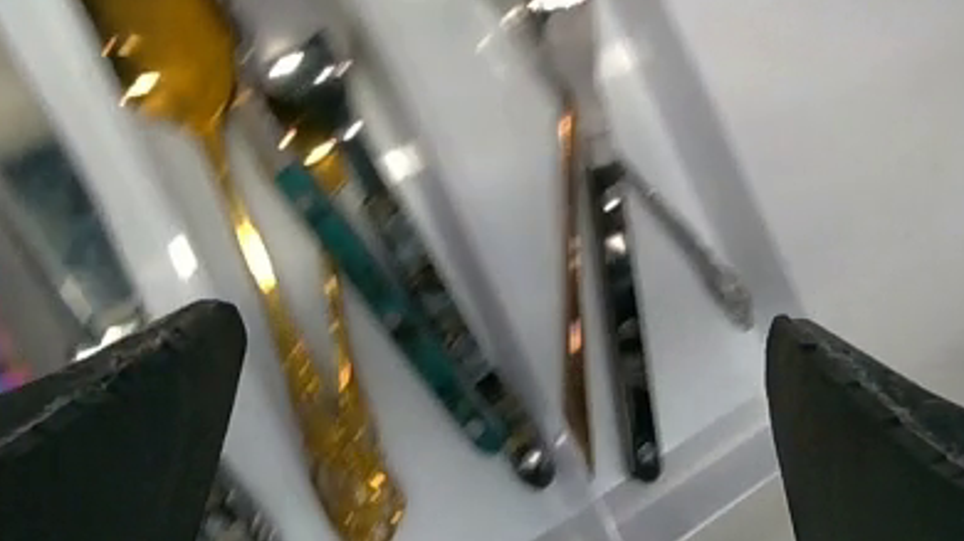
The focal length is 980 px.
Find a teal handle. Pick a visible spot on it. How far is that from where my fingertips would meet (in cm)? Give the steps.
Where the fingertips would meet: at (496, 332), depth ≈ 14.9 cm
Teal handle: at (342, 240), depth ≈ 30.6 cm
Forward = object depth - fingertip depth = 30.6 - 14.9 = 15.7 cm
Right of the fingertips ≈ -5.5 cm
Down from the fingertips ≈ -1.1 cm
Straight-line distance = sqrt(forward^2 + right^2 + down^2) = sqrt(15.7^2 + (-5.5)^2 + (-1.1)^2) = 16.7 cm
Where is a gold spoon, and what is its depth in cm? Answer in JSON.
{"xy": [166, 30], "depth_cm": 28.1}
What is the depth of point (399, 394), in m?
0.32
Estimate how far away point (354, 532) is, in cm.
30.3
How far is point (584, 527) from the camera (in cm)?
34.4
